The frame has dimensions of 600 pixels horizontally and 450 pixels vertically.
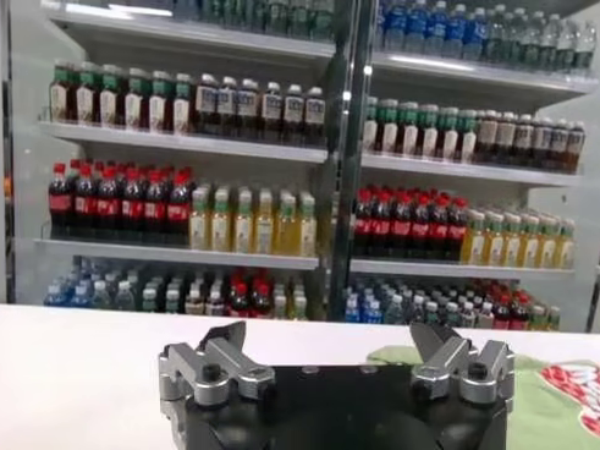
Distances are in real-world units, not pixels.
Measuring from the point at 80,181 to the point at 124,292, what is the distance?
1.228ft

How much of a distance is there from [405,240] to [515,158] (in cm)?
51.8

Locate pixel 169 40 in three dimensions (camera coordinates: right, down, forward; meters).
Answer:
(-0.433, -0.608, 1.347)

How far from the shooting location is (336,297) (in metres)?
1.30

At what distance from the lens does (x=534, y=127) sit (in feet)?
4.75

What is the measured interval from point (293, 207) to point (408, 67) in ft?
2.02

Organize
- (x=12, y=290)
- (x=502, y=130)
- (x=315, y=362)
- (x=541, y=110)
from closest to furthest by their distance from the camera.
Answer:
1. (x=315, y=362)
2. (x=12, y=290)
3. (x=502, y=130)
4. (x=541, y=110)

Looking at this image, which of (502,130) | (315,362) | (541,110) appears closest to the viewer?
(315,362)

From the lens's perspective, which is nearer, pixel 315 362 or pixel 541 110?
pixel 315 362

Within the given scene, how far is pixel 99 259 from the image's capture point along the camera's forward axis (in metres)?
1.54

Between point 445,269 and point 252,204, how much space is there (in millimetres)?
709

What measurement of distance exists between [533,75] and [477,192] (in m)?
0.51

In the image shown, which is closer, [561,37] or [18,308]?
[18,308]

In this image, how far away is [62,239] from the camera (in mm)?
1264

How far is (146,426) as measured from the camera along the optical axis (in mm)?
373

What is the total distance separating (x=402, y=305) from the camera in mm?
1456

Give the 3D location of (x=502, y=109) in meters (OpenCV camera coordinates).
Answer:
(0.865, -0.490, 1.701)

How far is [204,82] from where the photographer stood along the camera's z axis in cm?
129.2

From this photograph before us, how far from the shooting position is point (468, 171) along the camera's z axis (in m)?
1.41

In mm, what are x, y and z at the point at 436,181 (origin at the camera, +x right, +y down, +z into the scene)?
(580, -182, 1697)

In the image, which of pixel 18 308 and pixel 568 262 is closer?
pixel 18 308

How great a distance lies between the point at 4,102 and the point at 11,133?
3.33 inches

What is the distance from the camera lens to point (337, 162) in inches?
49.16
